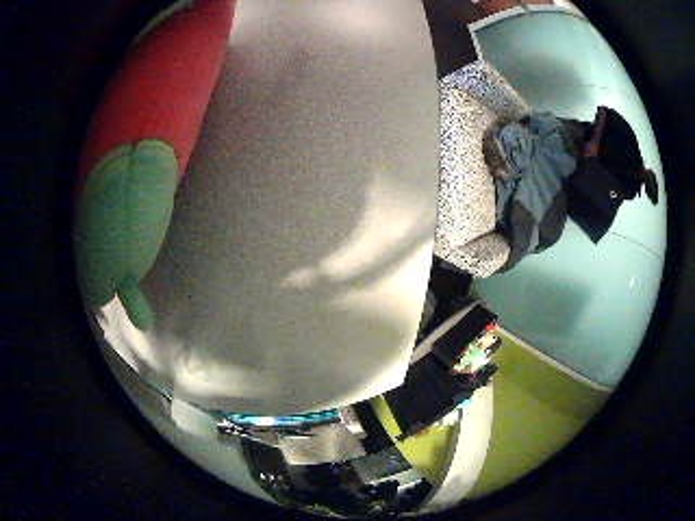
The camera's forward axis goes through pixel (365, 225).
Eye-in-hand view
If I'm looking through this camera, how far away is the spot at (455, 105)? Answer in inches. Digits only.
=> 19.2
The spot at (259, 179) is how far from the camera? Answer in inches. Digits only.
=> 2.2
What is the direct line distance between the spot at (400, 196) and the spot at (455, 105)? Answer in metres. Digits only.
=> 0.674
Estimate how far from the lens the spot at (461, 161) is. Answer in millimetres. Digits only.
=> 543
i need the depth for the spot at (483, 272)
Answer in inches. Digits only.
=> 19.8
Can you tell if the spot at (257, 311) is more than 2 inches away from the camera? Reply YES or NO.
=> YES
